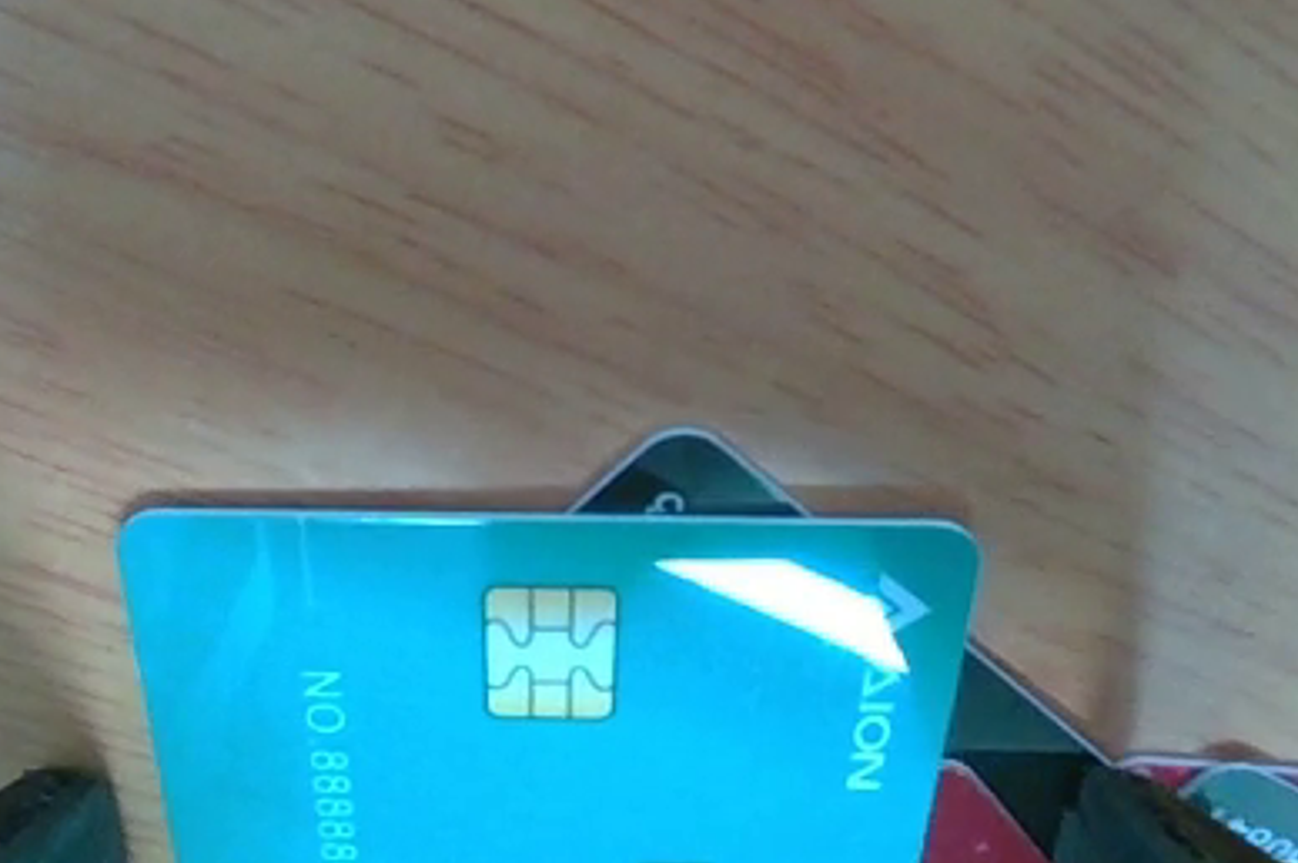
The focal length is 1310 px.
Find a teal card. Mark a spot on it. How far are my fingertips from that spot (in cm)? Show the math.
Where the fingertips would meet: at (586, 845), depth ~ 9.5 cm
Teal card: at (546, 807), depth ~ 9.1 cm
Forward = object depth - fingertip depth = 9.1 - 9.5 = -0.4 cm
Right of the fingertips ~ -0.3 cm
Down from the fingertips ~ -0.4 cm
Distance = sqrt(forward**2 + right**2 + down**2) = sqrt((-0.4)**2 + (-0.3)**2 + (-0.4)**2) = 0.6 cm
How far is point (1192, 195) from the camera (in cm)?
7.1
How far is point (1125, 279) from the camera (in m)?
0.074
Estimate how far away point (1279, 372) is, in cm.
7.7
